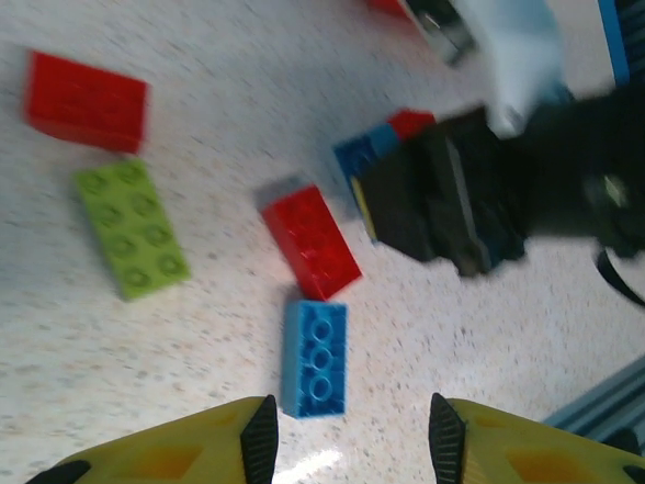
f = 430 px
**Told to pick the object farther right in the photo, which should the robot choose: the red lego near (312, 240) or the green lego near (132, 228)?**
the red lego

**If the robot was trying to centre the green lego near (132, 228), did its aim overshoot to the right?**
yes

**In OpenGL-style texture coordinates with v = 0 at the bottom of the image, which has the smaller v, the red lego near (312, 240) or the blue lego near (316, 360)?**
the blue lego

